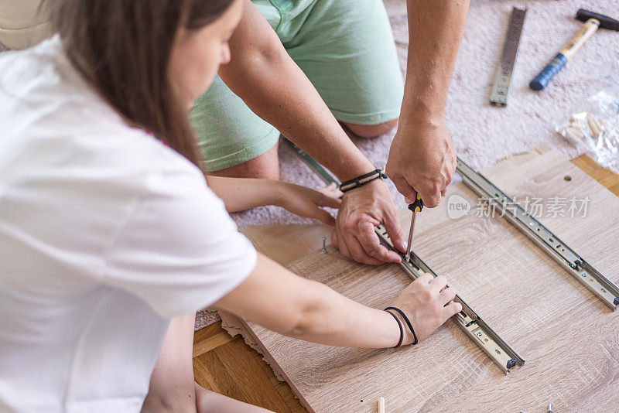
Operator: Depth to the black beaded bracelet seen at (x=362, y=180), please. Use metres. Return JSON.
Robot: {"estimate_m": 1.38}
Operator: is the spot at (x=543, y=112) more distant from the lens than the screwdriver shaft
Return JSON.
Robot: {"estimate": true}
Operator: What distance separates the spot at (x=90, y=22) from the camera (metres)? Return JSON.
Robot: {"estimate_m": 0.87}
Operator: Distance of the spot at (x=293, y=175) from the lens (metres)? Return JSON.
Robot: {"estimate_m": 1.56}
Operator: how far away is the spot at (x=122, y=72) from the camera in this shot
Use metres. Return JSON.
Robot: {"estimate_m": 0.87}
